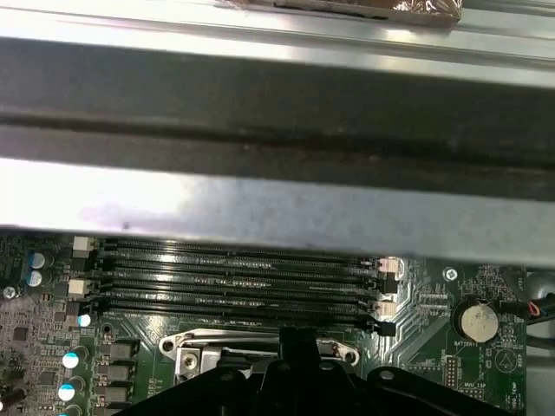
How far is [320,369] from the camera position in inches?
4.35

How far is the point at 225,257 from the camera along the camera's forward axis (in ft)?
0.587

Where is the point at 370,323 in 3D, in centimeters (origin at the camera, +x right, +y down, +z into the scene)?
(4.7, 5.6, 17.0)

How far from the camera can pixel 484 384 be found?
0.591 feet

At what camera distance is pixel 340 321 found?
0.179 meters

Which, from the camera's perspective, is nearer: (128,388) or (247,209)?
(247,209)

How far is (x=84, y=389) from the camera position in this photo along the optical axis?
0.171m

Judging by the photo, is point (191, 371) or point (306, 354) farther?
point (191, 371)

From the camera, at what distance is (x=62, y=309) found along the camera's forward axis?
0.568ft

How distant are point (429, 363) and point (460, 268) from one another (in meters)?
0.053

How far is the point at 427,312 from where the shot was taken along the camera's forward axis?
182 millimetres

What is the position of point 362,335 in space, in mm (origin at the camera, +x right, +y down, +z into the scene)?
(45, 65, 180)

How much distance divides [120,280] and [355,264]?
0.121 meters

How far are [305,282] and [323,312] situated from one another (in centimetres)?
1.8

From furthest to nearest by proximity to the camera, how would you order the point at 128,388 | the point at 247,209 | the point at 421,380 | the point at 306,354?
1. the point at 128,388
2. the point at 306,354
3. the point at 421,380
4. the point at 247,209

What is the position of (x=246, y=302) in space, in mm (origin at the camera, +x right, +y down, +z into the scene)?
(-15, 47, 177)

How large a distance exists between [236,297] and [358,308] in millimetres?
64

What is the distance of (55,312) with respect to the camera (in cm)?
17.4

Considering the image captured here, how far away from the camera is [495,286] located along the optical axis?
185 millimetres

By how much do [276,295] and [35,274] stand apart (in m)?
0.120

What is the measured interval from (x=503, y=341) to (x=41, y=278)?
0.792ft

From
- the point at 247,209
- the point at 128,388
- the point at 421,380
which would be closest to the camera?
the point at 247,209

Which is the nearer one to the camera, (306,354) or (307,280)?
(306,354)
